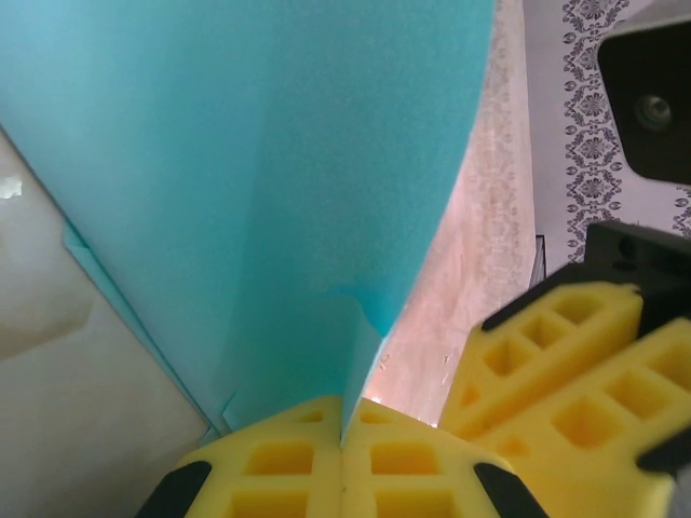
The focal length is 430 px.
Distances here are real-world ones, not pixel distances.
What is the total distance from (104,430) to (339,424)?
38 mm

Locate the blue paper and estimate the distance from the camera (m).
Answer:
(269, 194), 0.090 m

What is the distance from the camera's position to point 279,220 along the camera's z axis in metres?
0.091

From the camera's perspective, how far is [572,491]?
2.76 inches

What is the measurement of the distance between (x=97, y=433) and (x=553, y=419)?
0.257 feet

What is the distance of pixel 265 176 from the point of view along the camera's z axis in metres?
0.089

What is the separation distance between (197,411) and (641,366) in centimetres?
8.3

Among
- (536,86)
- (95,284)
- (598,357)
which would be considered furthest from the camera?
(536,86)

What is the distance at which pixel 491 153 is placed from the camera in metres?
0.318

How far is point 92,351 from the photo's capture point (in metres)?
0.062

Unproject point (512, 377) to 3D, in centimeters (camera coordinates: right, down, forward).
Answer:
(3.6, 2.4, 8.8)

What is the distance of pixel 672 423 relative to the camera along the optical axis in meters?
0.069

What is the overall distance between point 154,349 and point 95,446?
0.054ft

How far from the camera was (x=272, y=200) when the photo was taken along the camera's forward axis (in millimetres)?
90

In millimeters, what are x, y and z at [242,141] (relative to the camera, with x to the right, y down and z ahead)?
(-19, -24, 85)

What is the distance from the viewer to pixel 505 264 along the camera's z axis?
37.3cm

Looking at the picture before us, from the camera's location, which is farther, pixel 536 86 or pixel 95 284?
pixel 536 86

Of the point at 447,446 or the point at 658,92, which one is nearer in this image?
the point at 447,446
